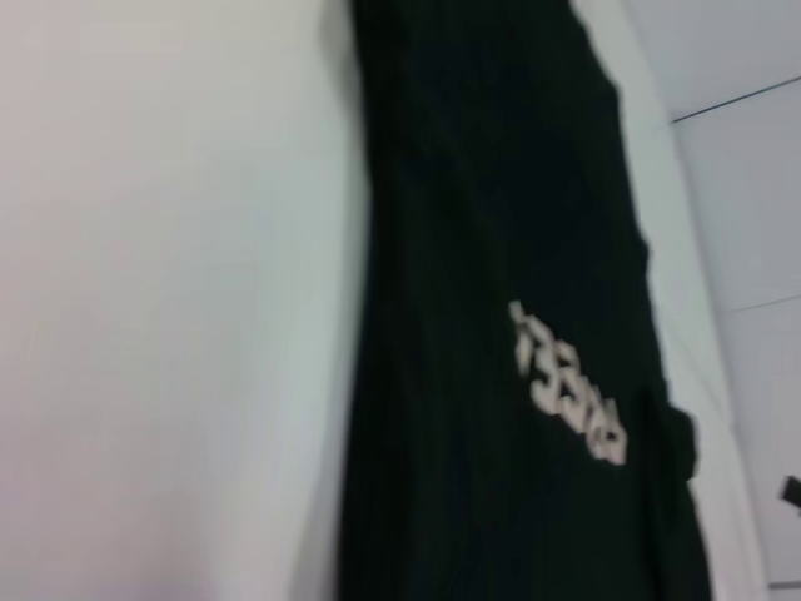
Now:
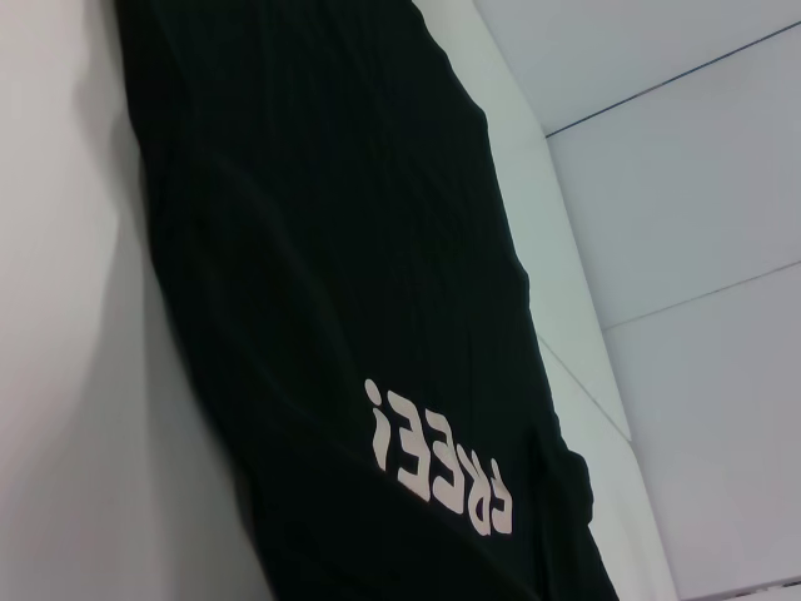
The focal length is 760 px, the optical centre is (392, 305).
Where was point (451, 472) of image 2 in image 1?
[576, 396]
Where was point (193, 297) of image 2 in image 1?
[400, 198]
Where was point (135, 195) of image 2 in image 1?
[360, 113]
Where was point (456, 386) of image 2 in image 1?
[583, 328]
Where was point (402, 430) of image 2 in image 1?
[539, 349]
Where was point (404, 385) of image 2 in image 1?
[544, 313]
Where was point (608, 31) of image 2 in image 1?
[749, 20]
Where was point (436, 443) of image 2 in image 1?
[566, 369]
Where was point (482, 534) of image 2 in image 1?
[597, 457]
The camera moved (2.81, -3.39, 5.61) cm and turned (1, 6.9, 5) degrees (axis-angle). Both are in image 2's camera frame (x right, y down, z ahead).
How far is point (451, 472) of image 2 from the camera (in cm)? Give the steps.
In image 1: (576, 396)
Lens distortion: small
With the camera's turn undone = (576, 396) rotated by (-1, -6.9, -5) degrees = (489, 395)
Parallax in y = 395 - 472 = -77 px
Pixels from centre = 395 - 305 = 90 px
Depth = (focal length * move down - pixels from centre * move ahead) / parallax = (760 * (-3.39) - 90 * 5.61) / (-77) = (-2576.4 - 504.9) / (-77) = -3081.3 / (-77) = 40.0 cm
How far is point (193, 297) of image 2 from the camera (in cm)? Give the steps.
In image 1: (400, 198)
Lens distortion: small
With the camera's turn undone = (400, 198) rotated by (-1, -6.9, -5) degrees = (299, 215)
Parallax in x = 299 - 193 = 106 px
Pixels from centre = 299 - 392 = -93 px
Depth = (focal length * move right - pixels from centre * move ahead) / parallax = (760 * 2.81 - (-93) * 5.61) / 106 = (2135.6 - (-521.73)) / 106 = 2657.33 / 106 = 25.1 cm
